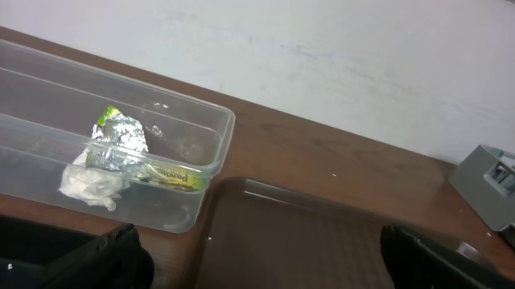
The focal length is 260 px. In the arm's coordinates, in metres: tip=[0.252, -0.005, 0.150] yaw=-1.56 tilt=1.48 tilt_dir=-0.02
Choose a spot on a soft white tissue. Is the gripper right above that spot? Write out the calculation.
Soft white tissue: at (90, 185)
Going straight down, the gripper lands: below the picture
Error right in the picture ≈ -0.128 m
Error up in the picture ≈ 0.131 m
Picture right, in the arm's axes = (cos(yaw), sin(yaw)) = (cos(-1.56), sin(-1.56)) = (0.011, -1.000)
Picture up, in the arm's axes = (-sin(yaw), cos(yaw)) = (1.000, 0.011)
Move = error right · picture right + error up · picture up = -0.128 · (0.011, -1.000) + 0.131 · (1.000, 0.011) = (0.130, 0.129) m
Target = tip + move = (0.252, -0.005) + (0.130, 0.129) = (0.382, 0.124) m
Distance to move = √(0.130² + 0.129²) = 0.183 m
Lined up (within 0.02 m)? 0.183 ≥ 0.02, so no
